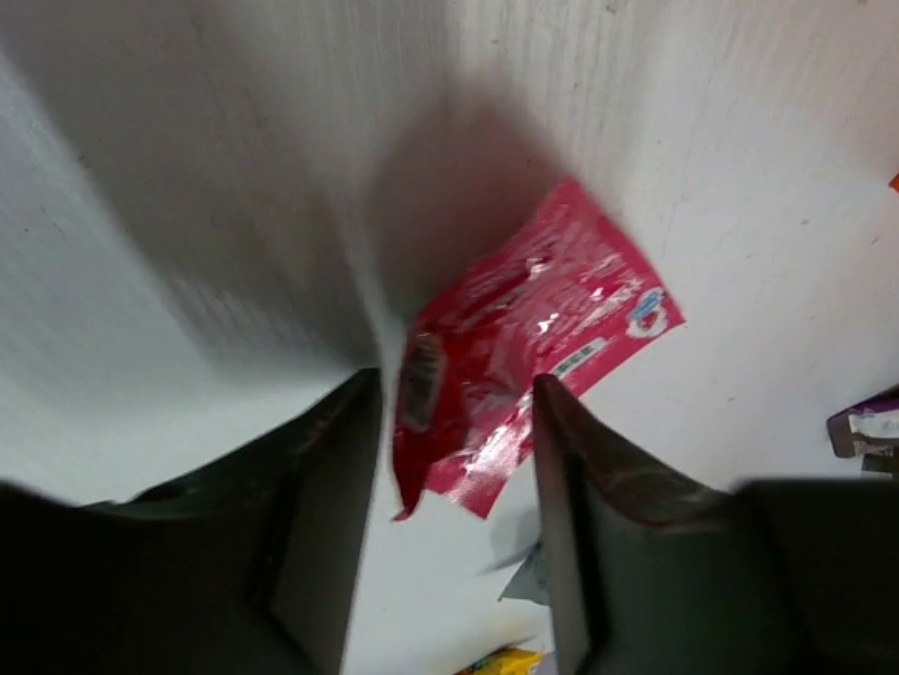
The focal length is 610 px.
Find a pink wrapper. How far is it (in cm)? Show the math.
Location: (568, 299)
Opposite edges: (395, 470), (629, 240)
Apparent span = sqrt((629 - 395)^2 + (470 - 240)^2) = 328 px
Actual span ≈ 7.6 cm
Depth = focal length * actual span / apparent span = 610 * 7.6 / 328 = 14.1 cm
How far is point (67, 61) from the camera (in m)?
0.08
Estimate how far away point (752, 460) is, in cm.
36.8
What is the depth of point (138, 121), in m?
0.09
